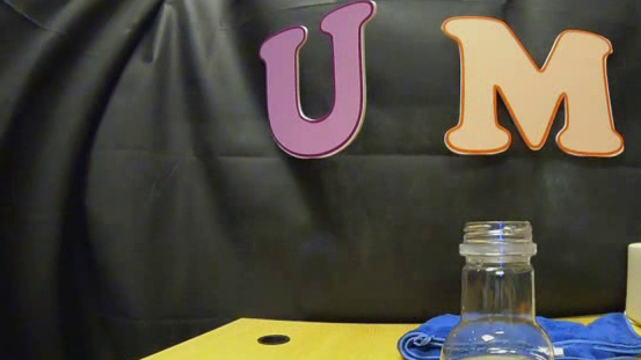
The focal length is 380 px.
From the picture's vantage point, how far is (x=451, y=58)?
24.54 inches

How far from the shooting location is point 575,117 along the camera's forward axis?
540mm

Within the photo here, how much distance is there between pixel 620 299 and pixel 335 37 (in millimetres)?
799

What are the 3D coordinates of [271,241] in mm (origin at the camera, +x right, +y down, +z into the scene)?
(-97, 128, 707)

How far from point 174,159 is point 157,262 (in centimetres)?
23.9

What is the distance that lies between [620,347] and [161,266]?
0.823 metres

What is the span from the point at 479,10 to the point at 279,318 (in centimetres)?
78.9

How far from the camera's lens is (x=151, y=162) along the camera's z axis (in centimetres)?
76.2

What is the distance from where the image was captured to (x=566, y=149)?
0.540 meters

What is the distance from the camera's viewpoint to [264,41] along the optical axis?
77.2 cm

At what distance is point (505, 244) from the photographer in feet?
0.494

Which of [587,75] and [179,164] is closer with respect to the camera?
[587,75]

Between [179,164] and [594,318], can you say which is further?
[179,164]

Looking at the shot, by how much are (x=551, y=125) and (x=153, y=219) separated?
2.637ft

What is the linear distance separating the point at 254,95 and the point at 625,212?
76.4cm

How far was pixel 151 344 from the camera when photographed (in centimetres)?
70.8

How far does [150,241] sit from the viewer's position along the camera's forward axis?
0.734m

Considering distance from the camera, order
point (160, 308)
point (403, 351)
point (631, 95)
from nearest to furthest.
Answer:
point (403, 351) < point (631, 95) < point (160, 308)

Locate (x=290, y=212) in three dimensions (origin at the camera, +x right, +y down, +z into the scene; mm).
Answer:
(-58, 66, 699)

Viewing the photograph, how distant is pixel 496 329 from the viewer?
14.3 cm

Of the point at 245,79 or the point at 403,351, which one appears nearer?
the point at 403,351

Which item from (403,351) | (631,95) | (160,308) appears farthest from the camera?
(160,308)

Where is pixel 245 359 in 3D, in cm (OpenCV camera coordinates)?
(-12.8, 27.4, 47.1)
